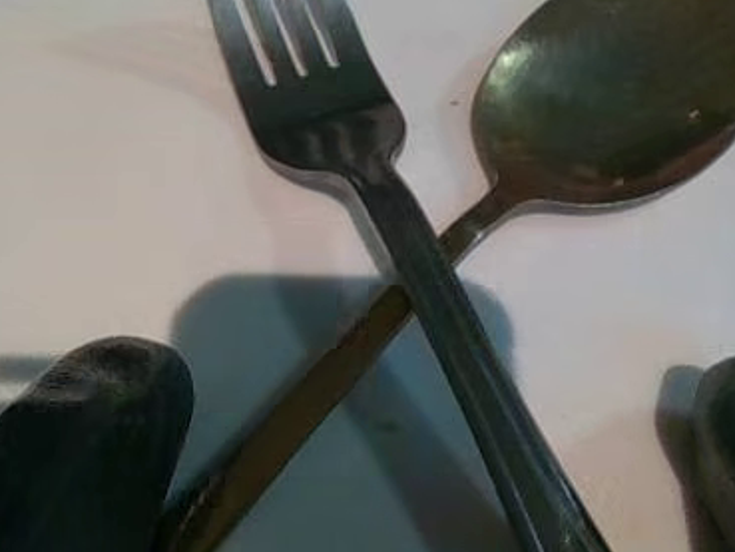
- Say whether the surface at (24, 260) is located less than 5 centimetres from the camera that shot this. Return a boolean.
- False
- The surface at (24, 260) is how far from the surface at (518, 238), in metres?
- 0.077 metres
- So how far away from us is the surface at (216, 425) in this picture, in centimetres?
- 10.8 centimetres
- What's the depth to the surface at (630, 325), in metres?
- 0.115 metres
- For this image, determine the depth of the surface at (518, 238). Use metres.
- 0.124 metres
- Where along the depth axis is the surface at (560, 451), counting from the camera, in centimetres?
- 10.4 centimetres
